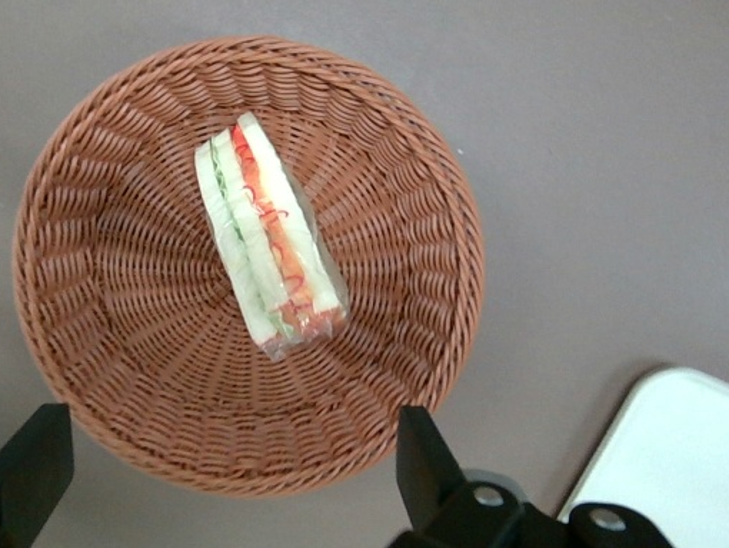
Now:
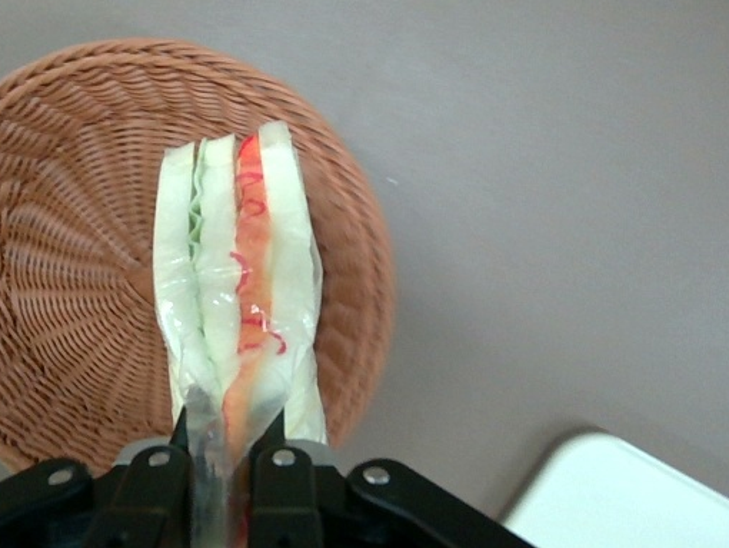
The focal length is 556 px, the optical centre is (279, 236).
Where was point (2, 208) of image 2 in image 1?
[91, 215]
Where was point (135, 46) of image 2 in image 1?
[222, 45]
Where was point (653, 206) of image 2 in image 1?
[705, 149]
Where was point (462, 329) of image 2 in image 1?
[536, 284]
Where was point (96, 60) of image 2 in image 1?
[187, 62]
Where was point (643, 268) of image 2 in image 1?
[701, 208]
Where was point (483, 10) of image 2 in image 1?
out of view
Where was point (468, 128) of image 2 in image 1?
[526, 93]
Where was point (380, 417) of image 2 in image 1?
[466, 376]
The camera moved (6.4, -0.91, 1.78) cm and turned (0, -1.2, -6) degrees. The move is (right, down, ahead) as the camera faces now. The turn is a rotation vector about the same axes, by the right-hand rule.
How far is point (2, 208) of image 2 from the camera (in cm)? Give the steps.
Match in image 1: (91, 215)
Lens distortion: small
Corrected for the turn = (91, 215) rotated by (0, 1.2, 6) degrees = (107, 196)
Shift in x = 107 - 2 = 105 px
Pixels from centre = 107 - 279 = -172 px
Depth = (focal length * move right - pixels from centre * move ahead) / shift = (556 * 6.4 - (-172) * 1.78) / 105 = (3558.4 - (-306.16)) / 105 = 3864.56 / 105 = 36.8 cm
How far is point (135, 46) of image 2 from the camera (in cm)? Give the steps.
Match in image 1: (222, 45)
Lens distortion: small
Corrected for the turn = (222, 45) rotated by (0, 1.2, 6) degrees = (254, 41)
Shift in x = 254 - 135 = 119 px
Pixels from centre = 254 - 279 = -25 px
Depth = (focal length * move right - pixels from centre * move ahead) / shift = (556 * 6.4 - (-25) * 1.78) / 119 = (3558.4 - (-44.5)) / 119 = 3602.9 / 119 = 30.3 cm
